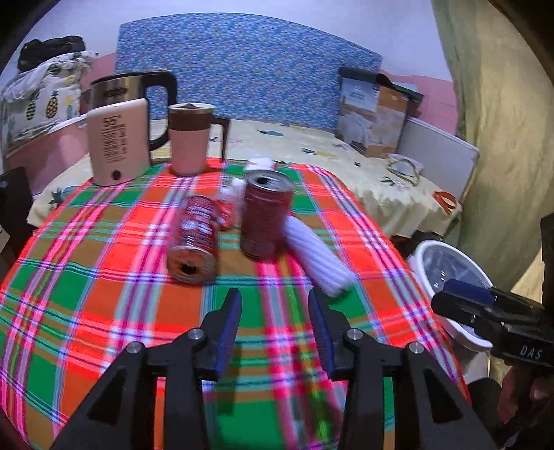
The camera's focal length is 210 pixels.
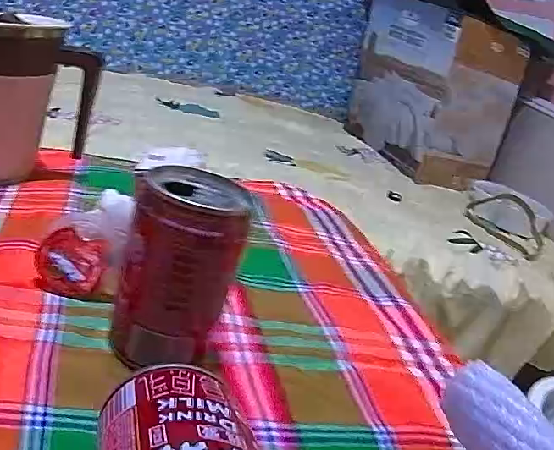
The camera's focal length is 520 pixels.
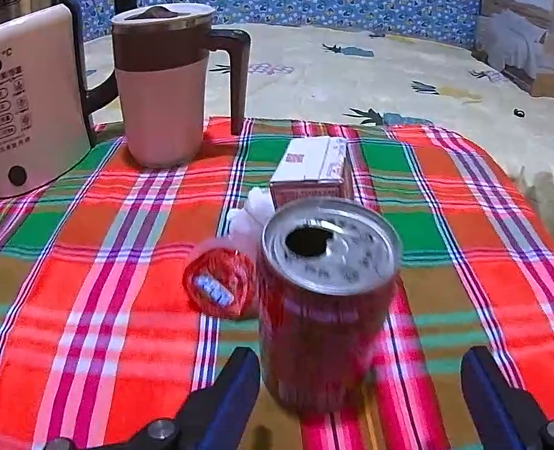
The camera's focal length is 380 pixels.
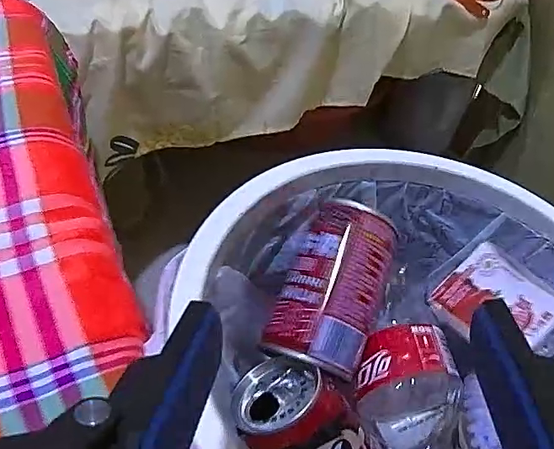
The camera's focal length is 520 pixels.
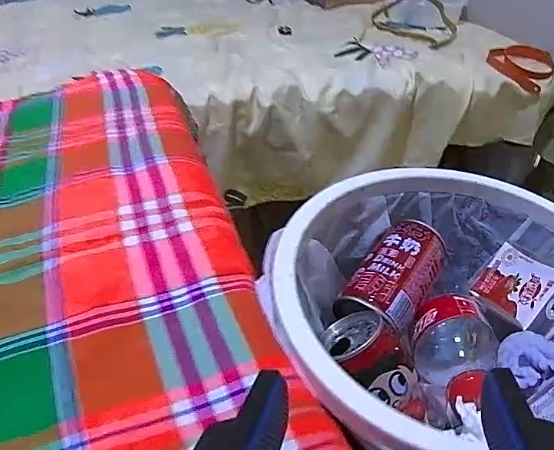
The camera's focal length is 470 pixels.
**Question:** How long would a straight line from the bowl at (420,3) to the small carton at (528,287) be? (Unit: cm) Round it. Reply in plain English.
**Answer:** A straight line from the bowl at (420,3) to the small carton at (528,287) would be 102cm long.

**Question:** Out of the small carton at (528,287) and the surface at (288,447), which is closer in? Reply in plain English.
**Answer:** Weighing the small carton at (528,287) against the surface at (288,447) for camera distance, the nearer is the surface at (288,447).

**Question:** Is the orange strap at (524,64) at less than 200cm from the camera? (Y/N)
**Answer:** Y

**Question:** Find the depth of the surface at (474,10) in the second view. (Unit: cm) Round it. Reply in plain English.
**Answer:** The z-distance from the camera to the surface at (474,10) in the second view is 120cm.

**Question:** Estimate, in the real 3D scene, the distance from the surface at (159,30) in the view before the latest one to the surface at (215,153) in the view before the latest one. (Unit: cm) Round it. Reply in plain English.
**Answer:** Going straight from the surface at (159,30) in the view before the latest one to the surface at (215,153) in the view before the latest one covers 27cm.

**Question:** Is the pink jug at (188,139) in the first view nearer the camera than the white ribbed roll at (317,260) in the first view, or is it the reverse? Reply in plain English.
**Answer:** Checking the pink jug at (188,139) in the first view against the white ribbed roll at (317,260) in the first view, the one with less depth is the white ribbed roll.

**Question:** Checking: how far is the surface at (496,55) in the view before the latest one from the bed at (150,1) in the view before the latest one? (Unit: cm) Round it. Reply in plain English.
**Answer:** The 3D distance between the surface at (496,55) in the view before the latest one and the bed at (150,1) in the view before the latest one comes to 73cm.

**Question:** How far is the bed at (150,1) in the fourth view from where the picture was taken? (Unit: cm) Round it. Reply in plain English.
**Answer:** The range from the camera to the bed at (150,1) in the fourth view is 57cm.

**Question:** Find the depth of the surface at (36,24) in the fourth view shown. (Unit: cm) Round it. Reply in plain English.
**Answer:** The range from the camera to the surface at (36,24) in the fourth view shown is 36cm.

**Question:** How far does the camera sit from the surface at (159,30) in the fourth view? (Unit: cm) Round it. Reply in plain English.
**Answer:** Judging by eye, the surface at (159,30) in the fourth view is 56cm from the camera.

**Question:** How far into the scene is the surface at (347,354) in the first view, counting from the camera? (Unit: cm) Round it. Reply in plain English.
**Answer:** The surface at (347,354) in the first view is at a depth of 7cm.

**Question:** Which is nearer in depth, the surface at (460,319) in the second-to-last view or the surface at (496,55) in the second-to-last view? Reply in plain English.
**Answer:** Between the surface at (460,319) in the second-to-last view and the surface at (496,55) in the second-to-last view, the one that comes first in depth is the surface at (460,319) in the second-to-last view.

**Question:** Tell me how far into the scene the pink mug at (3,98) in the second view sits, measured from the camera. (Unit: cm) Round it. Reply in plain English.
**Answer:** Looking through the camera, the pink mug at (3,98) in the second view is about 35cm away.

